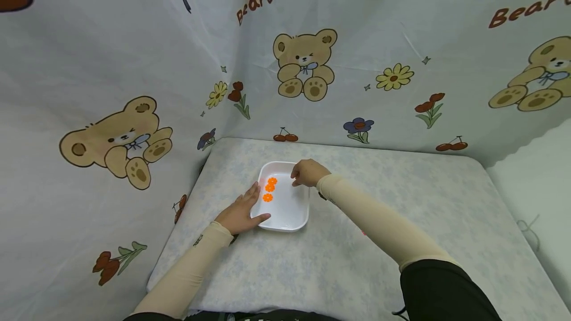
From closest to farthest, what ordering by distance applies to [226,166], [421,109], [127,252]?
[127,252] < [421,109] < [226,166]

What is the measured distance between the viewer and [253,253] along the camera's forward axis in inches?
22.47

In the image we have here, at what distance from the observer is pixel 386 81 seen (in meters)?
0.563

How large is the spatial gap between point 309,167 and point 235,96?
1.286 feet

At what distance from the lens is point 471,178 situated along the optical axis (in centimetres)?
72.0

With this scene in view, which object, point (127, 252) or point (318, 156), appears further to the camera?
point (318, 156)

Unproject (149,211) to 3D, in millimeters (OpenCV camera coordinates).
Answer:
(-311, 133, 487)

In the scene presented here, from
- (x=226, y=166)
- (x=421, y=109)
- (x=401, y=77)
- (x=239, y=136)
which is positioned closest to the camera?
(x=401, y=77)

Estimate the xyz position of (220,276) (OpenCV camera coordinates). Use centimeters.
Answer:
(-16.0, 33.0, 53.5)

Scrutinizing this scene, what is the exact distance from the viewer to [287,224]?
0.583 m

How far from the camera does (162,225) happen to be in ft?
1.844

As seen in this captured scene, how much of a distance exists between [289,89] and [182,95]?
13.14 inches

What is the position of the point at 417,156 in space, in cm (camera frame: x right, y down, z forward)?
(51.2, -1.8, 79.7)

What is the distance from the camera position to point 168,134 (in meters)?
0.487

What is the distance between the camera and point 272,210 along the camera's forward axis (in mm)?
632

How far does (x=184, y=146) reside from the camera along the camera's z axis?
59.7 centimetres

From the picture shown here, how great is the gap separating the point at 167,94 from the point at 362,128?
603 millimetres

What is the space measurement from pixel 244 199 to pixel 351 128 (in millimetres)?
452

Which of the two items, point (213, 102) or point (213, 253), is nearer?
point (213, 253)

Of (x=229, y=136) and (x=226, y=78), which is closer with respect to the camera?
(x=226, y=78)

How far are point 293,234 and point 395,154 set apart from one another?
1.691 ft

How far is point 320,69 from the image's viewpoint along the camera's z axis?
1.940 ft

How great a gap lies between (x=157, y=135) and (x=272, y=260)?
0.446 metres
